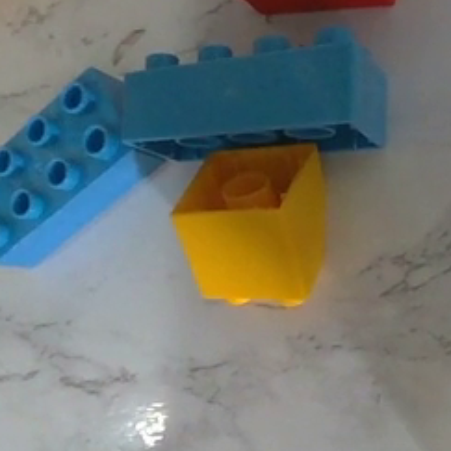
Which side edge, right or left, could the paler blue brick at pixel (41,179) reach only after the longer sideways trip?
right
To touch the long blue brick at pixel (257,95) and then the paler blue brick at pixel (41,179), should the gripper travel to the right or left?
left
